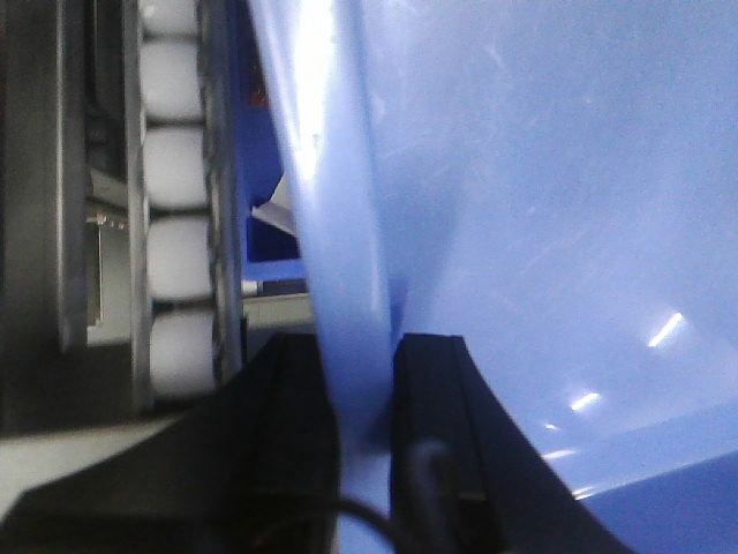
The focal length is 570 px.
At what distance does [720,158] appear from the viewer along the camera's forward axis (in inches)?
6.77

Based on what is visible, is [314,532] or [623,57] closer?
[314,532]

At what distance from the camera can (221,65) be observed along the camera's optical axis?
187 millimetres

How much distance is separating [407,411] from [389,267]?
0.072m

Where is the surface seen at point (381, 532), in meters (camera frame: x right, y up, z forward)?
(0.003, -0.035, 0.070)

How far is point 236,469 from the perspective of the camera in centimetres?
6.6

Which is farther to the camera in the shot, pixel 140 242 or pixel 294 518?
pixel 140 242

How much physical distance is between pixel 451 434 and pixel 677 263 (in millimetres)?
138

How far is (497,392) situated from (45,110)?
202mm

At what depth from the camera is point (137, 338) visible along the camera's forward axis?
186mm

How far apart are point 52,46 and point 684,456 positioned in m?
0.292

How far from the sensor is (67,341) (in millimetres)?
216

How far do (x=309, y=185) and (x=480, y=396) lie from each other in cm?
4.3

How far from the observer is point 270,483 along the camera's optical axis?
70 mm

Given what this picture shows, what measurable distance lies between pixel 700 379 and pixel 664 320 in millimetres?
31

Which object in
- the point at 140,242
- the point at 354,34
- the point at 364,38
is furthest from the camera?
the point at 140,242

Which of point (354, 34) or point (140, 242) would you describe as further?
point (140, 242)

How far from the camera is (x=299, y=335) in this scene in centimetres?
10.9

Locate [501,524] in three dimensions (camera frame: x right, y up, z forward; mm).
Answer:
(15, -29, 60)

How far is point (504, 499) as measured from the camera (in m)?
0.065

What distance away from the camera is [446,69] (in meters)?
0.141

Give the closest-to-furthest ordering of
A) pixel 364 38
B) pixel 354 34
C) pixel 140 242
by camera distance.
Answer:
pixel 354 34 → pixel 364 38 → pixel 140 242

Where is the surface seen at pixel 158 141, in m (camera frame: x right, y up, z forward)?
(-0.070, 0.040, 0.202)
